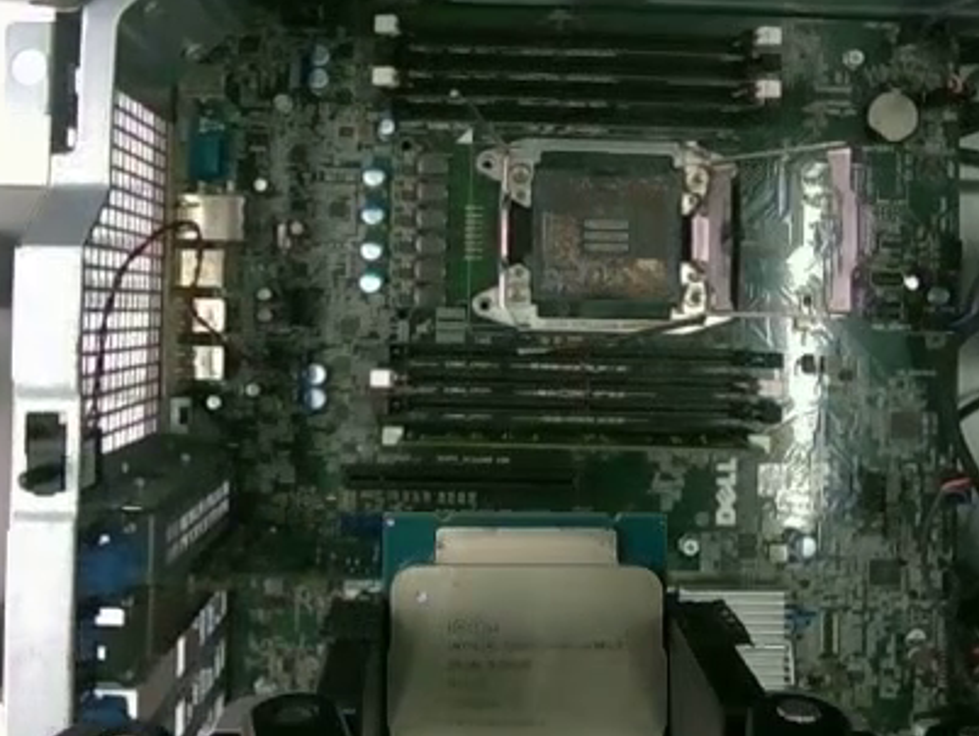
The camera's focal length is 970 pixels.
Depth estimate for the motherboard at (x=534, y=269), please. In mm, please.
381
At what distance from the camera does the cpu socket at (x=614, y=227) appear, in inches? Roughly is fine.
15
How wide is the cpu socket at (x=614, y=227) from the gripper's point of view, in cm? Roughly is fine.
9
